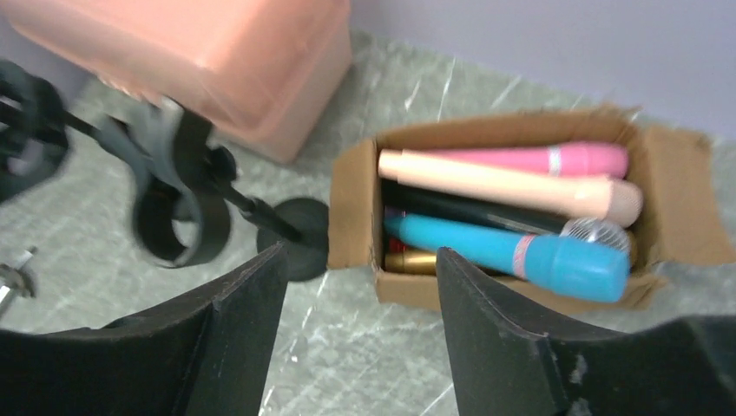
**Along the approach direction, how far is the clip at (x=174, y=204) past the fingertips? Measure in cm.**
6.5 centimetres

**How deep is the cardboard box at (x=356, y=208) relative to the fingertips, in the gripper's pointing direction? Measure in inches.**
5.7 inches

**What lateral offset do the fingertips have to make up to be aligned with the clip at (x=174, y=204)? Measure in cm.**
left: 11.7 centimetres

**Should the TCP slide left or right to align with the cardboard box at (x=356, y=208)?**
left

